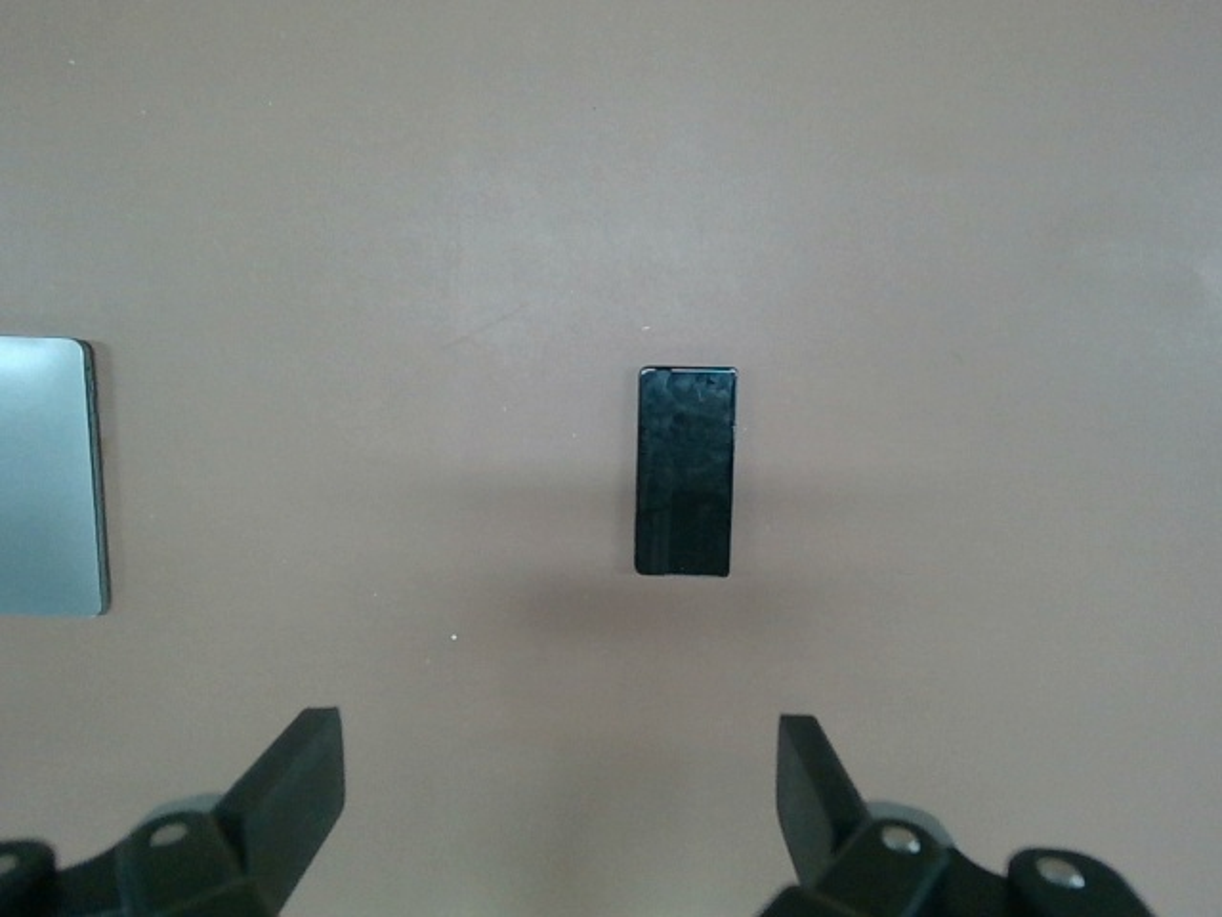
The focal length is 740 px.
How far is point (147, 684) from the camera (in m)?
0.58
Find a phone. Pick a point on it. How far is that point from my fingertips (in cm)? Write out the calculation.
Where the fingertips would meet: at (567, 730), depth ≈ 16.4 cm
Phone: at (684, 411), depth ≈ 54.3 cm
Ahead = object depth − fingertip depth = 54.3 − 16.4 = 37.9 cm
Right of the fingertips ≈ 6.1 cm
Down from the fingertips ≈ -9.6 cm
Total distance = √(ahead² + right² + down²) = √(37.9² + 6.1² + (-9.6)²) = 39.6 cm
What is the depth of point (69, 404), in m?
0.54
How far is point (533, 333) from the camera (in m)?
0.54
